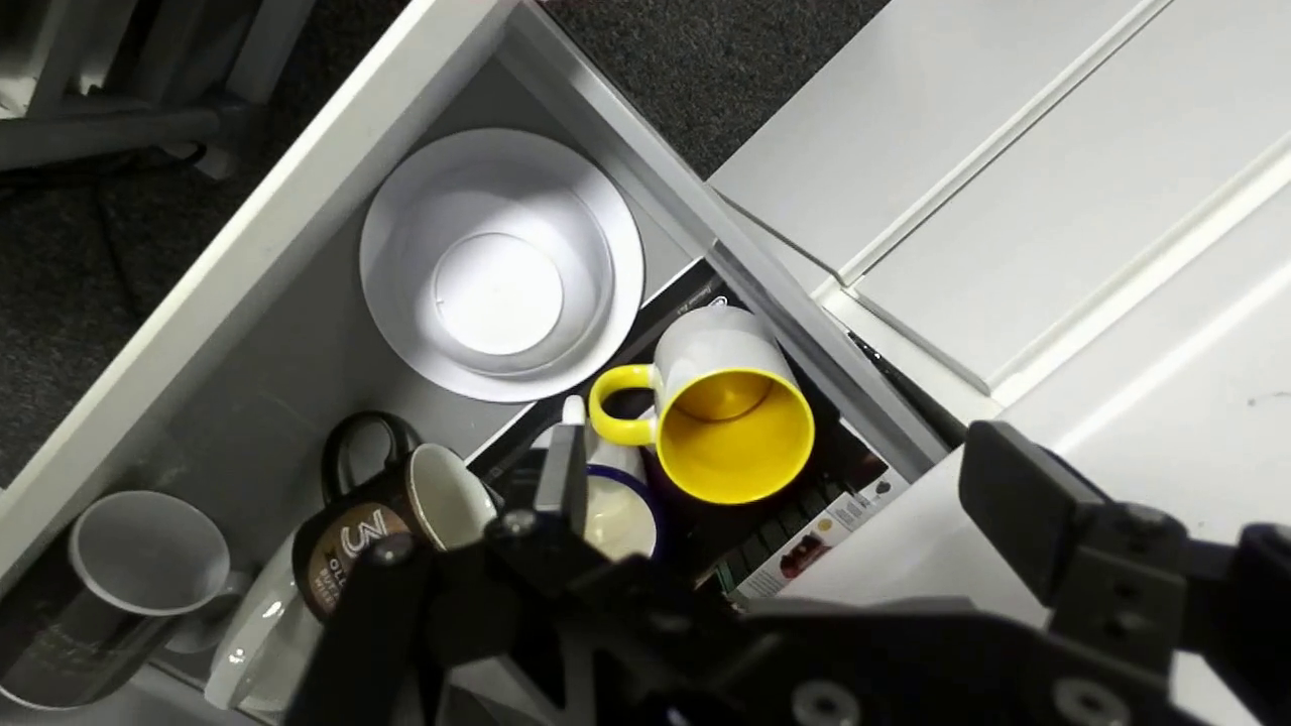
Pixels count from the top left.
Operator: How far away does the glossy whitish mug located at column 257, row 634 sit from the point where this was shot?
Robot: About 15.8 inches.
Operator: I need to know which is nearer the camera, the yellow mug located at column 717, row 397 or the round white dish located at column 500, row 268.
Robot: The round white dish.
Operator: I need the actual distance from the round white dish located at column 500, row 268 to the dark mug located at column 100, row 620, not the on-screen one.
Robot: About 11.6 inches.
